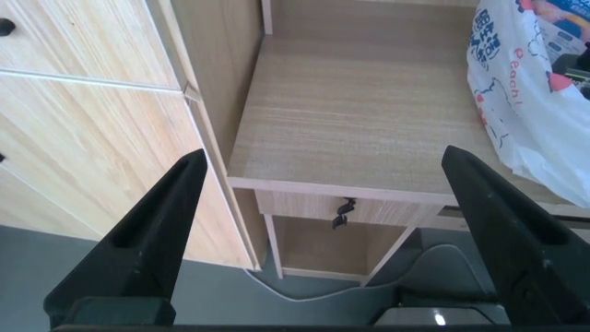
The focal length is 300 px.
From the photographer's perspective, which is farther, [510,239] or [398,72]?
[398,72]

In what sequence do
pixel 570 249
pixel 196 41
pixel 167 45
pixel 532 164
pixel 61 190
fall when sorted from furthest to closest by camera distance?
1. pixel 61 190
2. pixel 532 164
3. pixel 196 41
4. pixel 167 45
5. pixel 570 249

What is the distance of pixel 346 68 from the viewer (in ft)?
1.727

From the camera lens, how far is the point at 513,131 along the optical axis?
406 millimetres

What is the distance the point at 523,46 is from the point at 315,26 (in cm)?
34.8

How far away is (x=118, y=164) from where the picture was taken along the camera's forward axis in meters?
0.505

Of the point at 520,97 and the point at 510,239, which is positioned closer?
the point at 510,239

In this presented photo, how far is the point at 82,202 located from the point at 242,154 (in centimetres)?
48.7

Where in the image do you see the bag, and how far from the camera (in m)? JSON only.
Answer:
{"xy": [525, 111], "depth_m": 0.384}

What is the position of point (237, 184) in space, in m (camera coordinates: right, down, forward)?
(-0.077, 0.013, 0.423)

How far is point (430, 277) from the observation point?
3.326 ft

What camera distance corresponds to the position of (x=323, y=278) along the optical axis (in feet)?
3.317

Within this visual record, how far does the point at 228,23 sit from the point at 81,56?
0.185 meters

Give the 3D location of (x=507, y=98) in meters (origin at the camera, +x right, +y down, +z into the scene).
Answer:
(0.290, -0.105, 0.415)

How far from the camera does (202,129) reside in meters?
0.407

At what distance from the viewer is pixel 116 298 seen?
0.067 metres

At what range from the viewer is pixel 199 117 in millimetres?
391

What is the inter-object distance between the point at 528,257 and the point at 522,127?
40.6 cm
